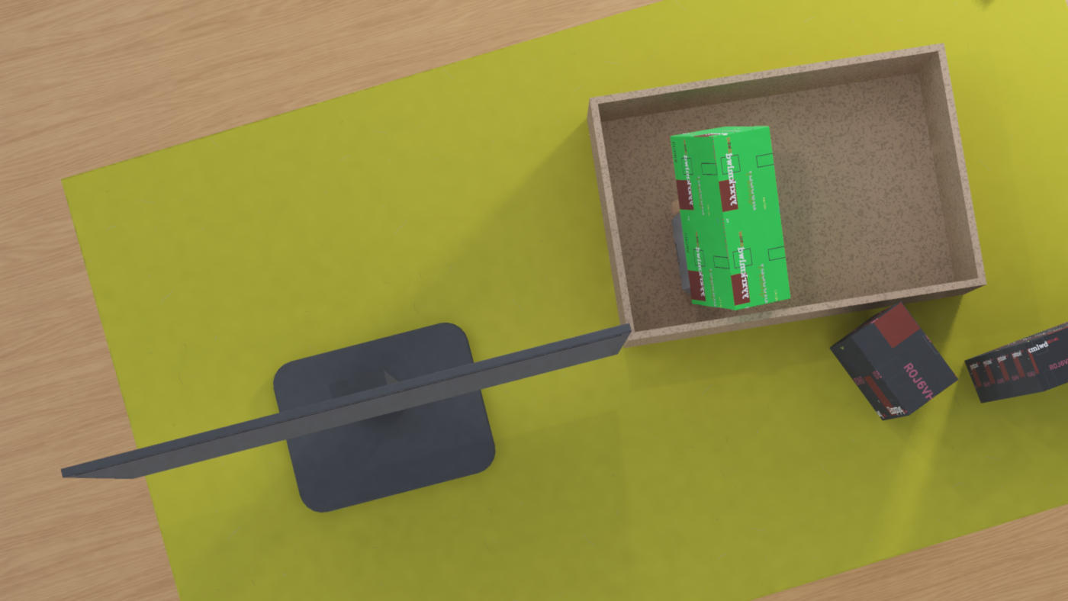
Could you tell me how far apart point (369, 176) and the box seen at (893, 363) really are?
A. 0.38 m
B. 0.61 m
B
Distance between the monitor seen at (378, 441) and point (885, 226) please
A. 0.61 m
B. 1.23 m
C. 2.49 m
D. 0.30 m
A
distance camera the monitor seen at (378, 441)
A. 4.54 m
B. 2.28 m
B
The box seen at (893, 363) — depth?
A. 2.13 m
B. 3.75 m
A
Tell me the distance from the viewpoint to point (712, 252).
A. 2.16 m
B. 4.58 m
C. 9.69 m
D. 20.54 m
A
What's the length of the vector from point (633, 202) to point (866, 93)?
A. 0.53 m
B. 0.29 m
C. 0.97 m
B
